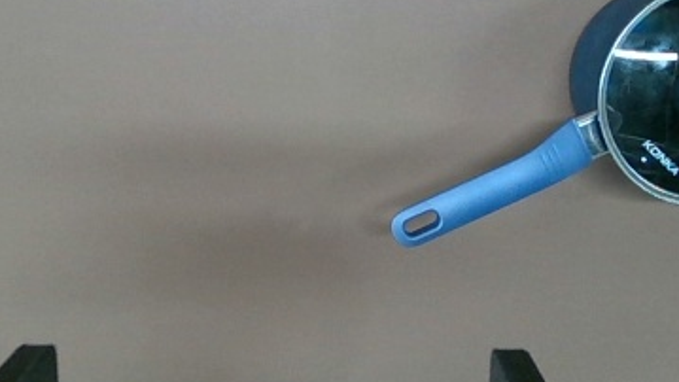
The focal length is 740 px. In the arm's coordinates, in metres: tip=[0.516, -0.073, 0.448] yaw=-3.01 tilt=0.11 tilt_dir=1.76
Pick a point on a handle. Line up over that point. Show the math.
Handle: at (568, 152)
Where the gripper would land: (307, 55)
Offset right in the image ≈ 0.193 m
Offset up in the image ≈ -0.065 m
Image right, in the arm's axes = (cos(yaw), sin(yaw)) = (cos(-3.01), sin(-3.01)) = (-0.991, -0.131)
Image up, in the arm's axes = (-sin(yaw), cos(yaw)) = (0.131, -0.991)
Move = offset right × image right + offset up × image up = 0.193 × (-0.991, -0.131) + (-0.065) × (0.131, -0.991) = (-0.200, 0.039) m
Goal = tip + move = (0.516, -0.073) + (-0.200, 0.039) = (0.316, -0.034) m
Length of the move = √((-0.200)² + 0.039²) = 0.204 m
Lined up before the move (within 0.02 m)? 0.204 ≥ 0.02, so no
